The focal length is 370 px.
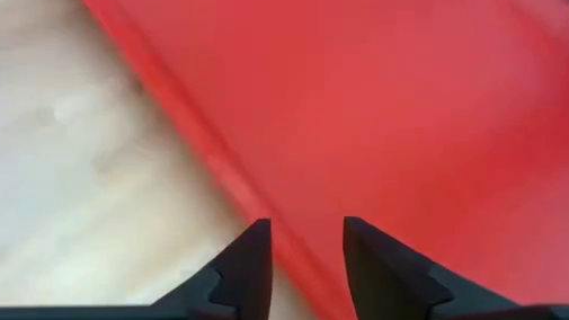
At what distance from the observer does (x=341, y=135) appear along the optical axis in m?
0.200

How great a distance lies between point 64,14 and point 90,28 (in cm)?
1.5

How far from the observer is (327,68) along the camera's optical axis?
0.217 meters

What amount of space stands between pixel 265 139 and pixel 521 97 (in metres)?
0.196

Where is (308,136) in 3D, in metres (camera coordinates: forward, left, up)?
(0.193, -0.012, 0.012)

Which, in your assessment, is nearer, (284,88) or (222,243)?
(222,243)

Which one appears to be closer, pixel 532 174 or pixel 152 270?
pixel 152 270

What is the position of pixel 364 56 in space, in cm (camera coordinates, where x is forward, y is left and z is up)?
(23.1, -5.0, 6.4)

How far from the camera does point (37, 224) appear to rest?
0.452 feet

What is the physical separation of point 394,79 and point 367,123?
43mm

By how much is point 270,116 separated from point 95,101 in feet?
0.277

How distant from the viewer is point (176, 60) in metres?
0.187

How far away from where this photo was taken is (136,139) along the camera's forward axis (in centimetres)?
16.5

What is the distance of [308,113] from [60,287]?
139 millimetres

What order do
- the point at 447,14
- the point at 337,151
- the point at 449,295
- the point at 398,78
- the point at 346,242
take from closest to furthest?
the point at 449,295 → the point at 346,242 → the point at 337,151 → the point at 398,78 → the point at 447,14

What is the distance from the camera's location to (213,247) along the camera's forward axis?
155 mm

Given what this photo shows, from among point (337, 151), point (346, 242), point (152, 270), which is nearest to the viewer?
point (346, 242)

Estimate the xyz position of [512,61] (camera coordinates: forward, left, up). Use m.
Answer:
(0.277, -0.169, 0.073)

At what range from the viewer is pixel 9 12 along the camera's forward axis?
6.77 inches

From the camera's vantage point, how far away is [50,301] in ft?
0.419

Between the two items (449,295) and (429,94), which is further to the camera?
(429,94)

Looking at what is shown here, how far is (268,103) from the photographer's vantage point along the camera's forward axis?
19.4 centimetres

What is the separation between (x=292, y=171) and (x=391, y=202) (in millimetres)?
56
